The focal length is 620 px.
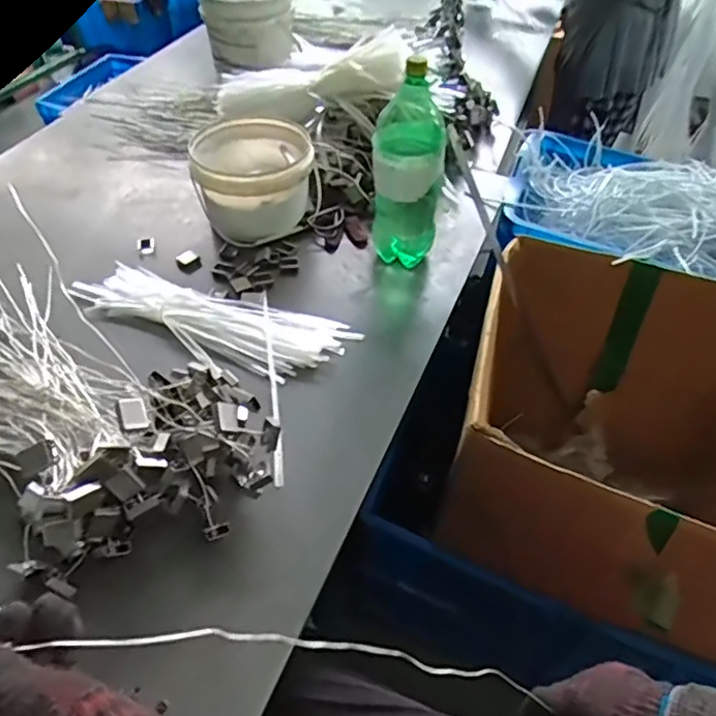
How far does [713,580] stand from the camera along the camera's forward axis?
764 millimetres

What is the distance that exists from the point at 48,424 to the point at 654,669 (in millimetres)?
942

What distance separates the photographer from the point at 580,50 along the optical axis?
222.3cm

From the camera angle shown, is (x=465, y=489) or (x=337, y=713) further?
(x=465, y=489)

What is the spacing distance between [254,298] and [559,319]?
22.56 inches

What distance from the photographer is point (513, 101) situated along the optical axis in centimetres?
222.0

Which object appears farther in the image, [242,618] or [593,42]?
[593,42]

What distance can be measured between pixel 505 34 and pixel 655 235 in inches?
68.00

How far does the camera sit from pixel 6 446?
2.380 ft

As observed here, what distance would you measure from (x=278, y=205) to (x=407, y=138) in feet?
0.803

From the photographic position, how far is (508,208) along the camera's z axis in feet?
4.002

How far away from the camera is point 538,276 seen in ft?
3.716

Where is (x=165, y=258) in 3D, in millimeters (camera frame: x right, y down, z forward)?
(-342, -177, 1099)

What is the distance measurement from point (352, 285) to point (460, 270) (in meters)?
0.210

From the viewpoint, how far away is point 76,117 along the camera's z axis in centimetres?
153.0

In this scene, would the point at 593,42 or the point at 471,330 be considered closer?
the point at 471,330

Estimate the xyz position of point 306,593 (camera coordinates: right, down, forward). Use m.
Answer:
(-0.054, 0.249, 0.656)

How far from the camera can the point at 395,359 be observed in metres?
0.931

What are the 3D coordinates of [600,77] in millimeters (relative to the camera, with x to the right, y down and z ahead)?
(877, -1015, 2240)

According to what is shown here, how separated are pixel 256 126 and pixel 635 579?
982mm

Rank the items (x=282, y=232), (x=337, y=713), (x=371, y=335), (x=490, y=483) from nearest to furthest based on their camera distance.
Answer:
1. (x=337, y=713)
2. (x=490, y=483)
3. (x=371, y=335)
4. (x=282, y=232)

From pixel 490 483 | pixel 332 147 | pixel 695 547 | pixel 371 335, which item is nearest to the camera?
pixel 695 547

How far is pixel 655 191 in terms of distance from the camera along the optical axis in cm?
130.2
